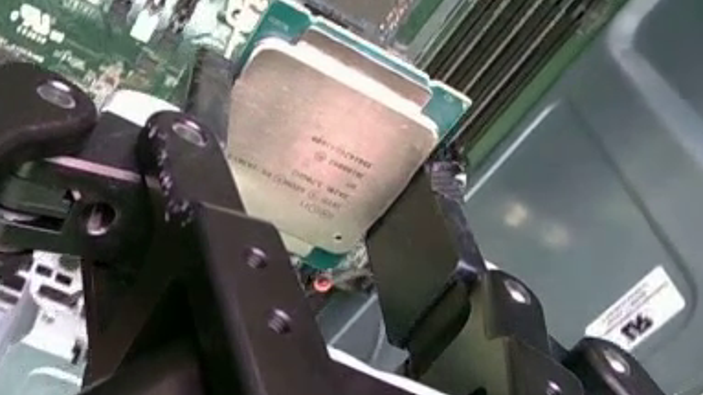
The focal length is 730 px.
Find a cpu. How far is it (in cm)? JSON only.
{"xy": [333, 140], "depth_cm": 14.5}
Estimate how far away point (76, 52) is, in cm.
27.9
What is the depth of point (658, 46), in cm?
24.5
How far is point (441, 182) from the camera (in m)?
0.145
